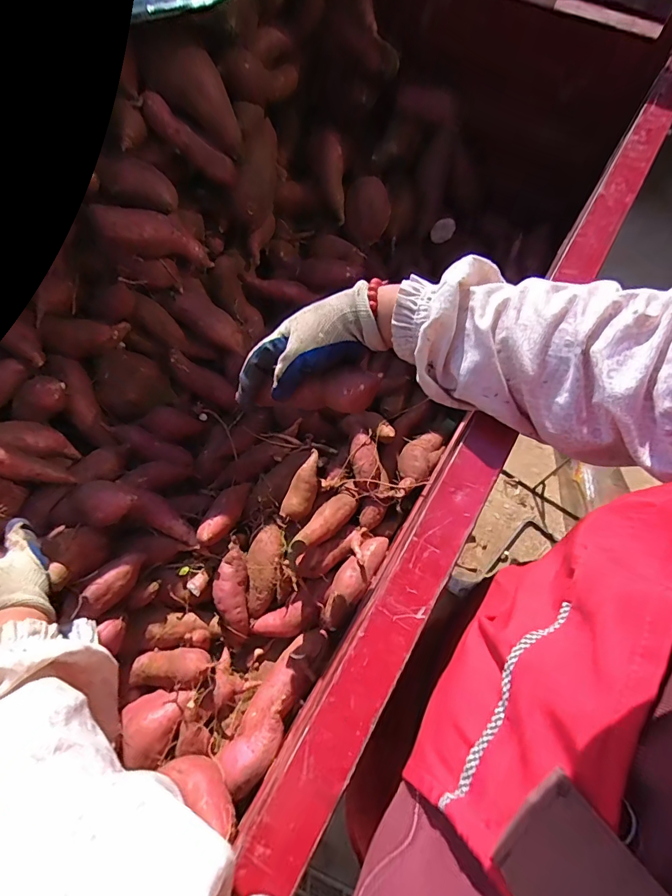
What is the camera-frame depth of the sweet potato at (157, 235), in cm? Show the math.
Edge pixels: (89, 207), (211, 264)
Actual size across the view ≈ 19.0 cm
Apparent size = √((211 - 89)² + (264 - 207)²) = 135 px
Focal length ≈ 440 px
Depth = focal length · actual size / apparent size = 440 · 19.0 / 135 = 61.9 cm
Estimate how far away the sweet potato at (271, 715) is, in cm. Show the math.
Edge pixels: (324, 631), (227, 787)
Actual size across the view ≈ 22.7 cm
Apparent size = √((324 - 227)² + (787 - 631)²) = 184 px
Depth = focal length · actual size / apparent size = 440 · 22.7 / 184 = 54.3 cm
